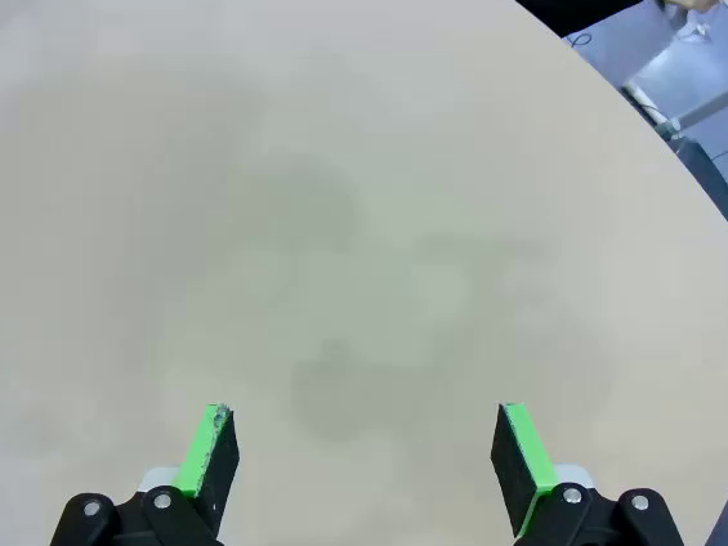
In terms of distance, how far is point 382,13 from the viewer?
0.293m

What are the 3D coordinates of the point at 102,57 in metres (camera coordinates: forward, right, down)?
(0.251, -0.172, -0.144)

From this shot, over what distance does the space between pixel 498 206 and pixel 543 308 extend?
71 millimetres

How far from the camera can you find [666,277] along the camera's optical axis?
308 mm

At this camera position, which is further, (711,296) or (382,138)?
(711,296)

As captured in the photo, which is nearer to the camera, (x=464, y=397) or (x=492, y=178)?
(x=464, y=397)

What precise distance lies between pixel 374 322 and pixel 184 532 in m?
0.186

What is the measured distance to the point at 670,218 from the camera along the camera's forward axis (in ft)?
1.044

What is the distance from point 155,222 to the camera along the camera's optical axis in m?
0.245

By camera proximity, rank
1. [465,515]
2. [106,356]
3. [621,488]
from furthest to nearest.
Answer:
[621,488] → [465,515] → [106,356]

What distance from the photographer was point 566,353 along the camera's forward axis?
0.922 ft

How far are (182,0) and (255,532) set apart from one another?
1.129 ft

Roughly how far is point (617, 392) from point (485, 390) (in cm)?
10.7

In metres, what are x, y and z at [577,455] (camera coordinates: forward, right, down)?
(0.273, 0.144, 0.121)

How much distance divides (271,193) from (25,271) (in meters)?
0.158

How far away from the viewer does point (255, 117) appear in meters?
0.265

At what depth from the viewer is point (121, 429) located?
0.737ft

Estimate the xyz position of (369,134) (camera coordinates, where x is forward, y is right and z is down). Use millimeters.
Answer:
(276, 3, -84)

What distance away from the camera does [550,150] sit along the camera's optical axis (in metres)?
0.301

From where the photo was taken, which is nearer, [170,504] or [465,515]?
[170,504]

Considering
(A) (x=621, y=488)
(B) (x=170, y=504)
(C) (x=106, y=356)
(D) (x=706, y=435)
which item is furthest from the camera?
(D) (x=706, y=435)

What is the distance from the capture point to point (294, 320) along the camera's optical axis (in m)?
0.252

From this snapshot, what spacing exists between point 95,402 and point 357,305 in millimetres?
160
